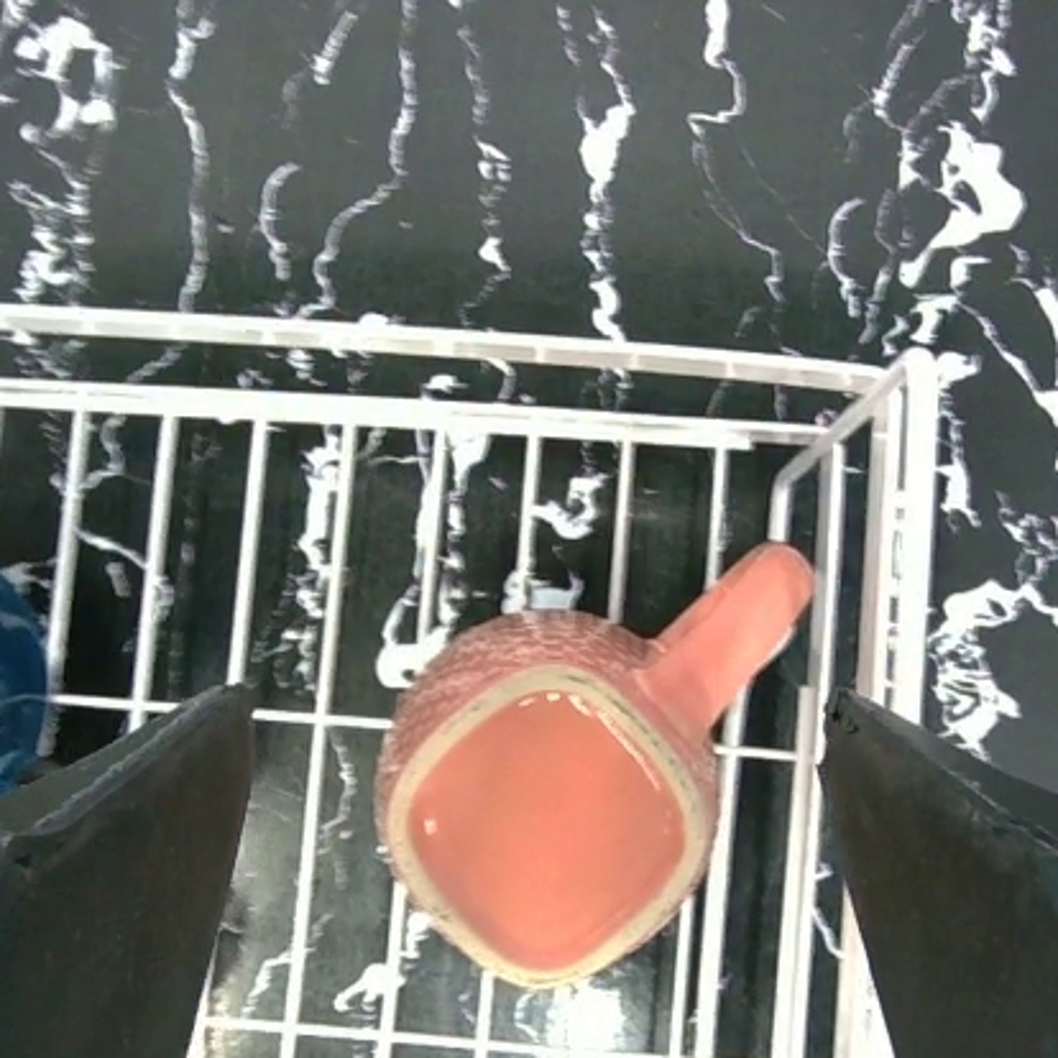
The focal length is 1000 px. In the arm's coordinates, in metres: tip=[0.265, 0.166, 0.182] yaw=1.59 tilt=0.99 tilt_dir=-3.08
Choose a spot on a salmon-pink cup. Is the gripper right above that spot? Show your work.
Salmon-pink cup: pixel (545, 770)
Where the gripper would land: (538, 720)
Error right in the image ≈ 0.001 m
Error up in the image ≈ -0.008 m
Image right, in the arm's axes = (cos(yaw), sin(yaw)) = (cos(1.59), sin(1.59)) = (-0.019, 1.000)
Image up, in the arm's axes = (-sin(yaw), cos(yaw)) = (-1.000, -0.019)
Move = error right × image right + error up × image up = 0.001 × (-0.019, 1.000) + (-0.008) × (-1.000, -0.019) = (0.008, 0.001) m
New position = tip + move = (0.265, 0.166) + (0.008, 0.001) = (0.273, 0.167) m
Length of the move = √(0.008² + 0.001²) = 0.008 m
Lined up (within 0.02 m)? 0.008 < 0.02, so yes
